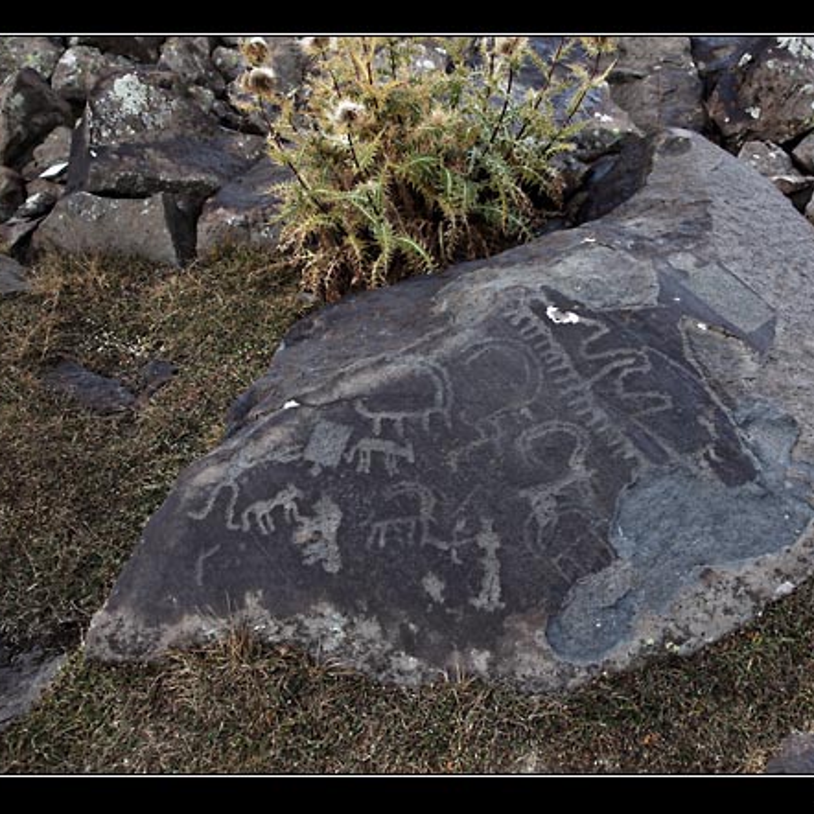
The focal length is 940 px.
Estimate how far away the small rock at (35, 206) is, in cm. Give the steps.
Edge pixels: (11, 218), (59, 196)
Physical size: about 27.5 cm
Size in the image = sqrt((59 - 11)^2 + (218 - 196)^2) = 53 px
Depth = focal length * physical size / size in the image = 940 * 27.5 / 53 = 487.7 cm
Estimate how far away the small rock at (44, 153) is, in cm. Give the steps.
Edge pixels: (25, 178), (73, 131)
Physical size: about 37.3 cm
Size in the image = sqrt((73 - 25)^2 + (178 - 131)^2) = 67 px
Depth = focal length * physical size / size in the image = 940 * 37.3 / 67 = 523.3 cm
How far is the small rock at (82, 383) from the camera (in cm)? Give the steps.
Edge pixels: (42, 369), (132, 407)
Physical size: about 38.7 cm
Size in the image = sqrt((132 - 42)^2 + (407 - 369)^2) = 98 px
Depth = focal length * physical size / size in the image = 940 * 38.7 / 98 = 371.2 cm
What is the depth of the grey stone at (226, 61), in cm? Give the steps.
Edge pixels: (215, 47), (241, 74)
Physical size: about 22.4 cm
Size in the image = sqrt((241 - 215)^2 + (74 - 47)^2) = 37 px
Depth = focal length * physical size / size in the image = 940 * 22.4 / 37 = 569.1 cm
